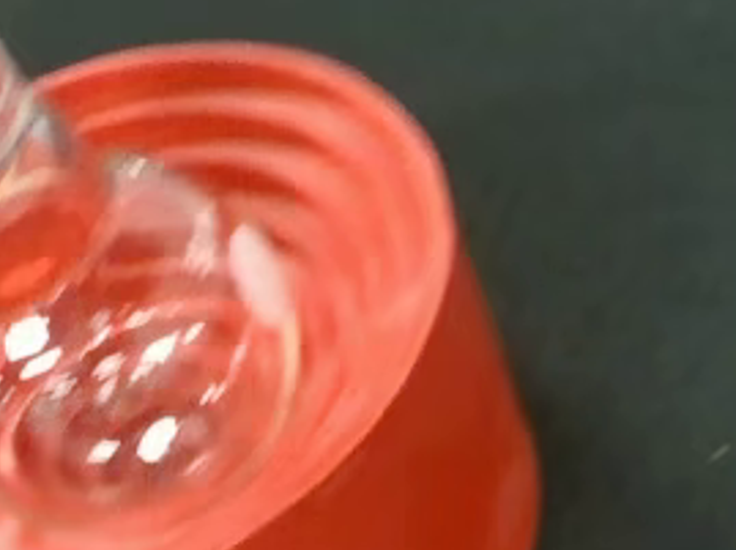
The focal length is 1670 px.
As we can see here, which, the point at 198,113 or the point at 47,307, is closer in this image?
the point at 47,307

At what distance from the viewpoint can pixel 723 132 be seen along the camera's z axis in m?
0.261

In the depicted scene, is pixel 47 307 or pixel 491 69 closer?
pixel 47 307

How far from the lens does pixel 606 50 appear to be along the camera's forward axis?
28.2cm

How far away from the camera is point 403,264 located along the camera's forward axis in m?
0.195

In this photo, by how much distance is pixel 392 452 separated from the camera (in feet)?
0.584

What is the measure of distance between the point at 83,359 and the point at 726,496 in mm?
84

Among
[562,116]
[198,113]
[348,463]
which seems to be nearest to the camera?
[348,463]

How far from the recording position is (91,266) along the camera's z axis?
0.190 meters

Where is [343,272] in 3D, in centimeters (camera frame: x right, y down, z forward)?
(-0.3, 0.0, 20.3)

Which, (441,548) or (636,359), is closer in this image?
(441,548)

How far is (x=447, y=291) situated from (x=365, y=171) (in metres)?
0.026

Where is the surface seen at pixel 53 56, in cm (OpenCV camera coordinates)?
(-6.1, -4.3, 32.3)

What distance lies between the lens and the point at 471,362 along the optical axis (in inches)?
7.73

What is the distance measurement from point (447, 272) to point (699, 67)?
0.328 feet

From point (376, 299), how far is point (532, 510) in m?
0.041

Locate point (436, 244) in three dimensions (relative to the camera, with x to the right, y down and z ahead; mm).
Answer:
(8, -3, 192)

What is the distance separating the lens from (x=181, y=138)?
227 mm

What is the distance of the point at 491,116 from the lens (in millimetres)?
278

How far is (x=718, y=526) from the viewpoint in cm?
21.3

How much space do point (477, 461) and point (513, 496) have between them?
15mm

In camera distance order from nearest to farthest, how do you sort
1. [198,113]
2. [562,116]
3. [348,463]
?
[348,463] < [198,113] < [562,116]

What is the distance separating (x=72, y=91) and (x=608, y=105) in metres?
0.088
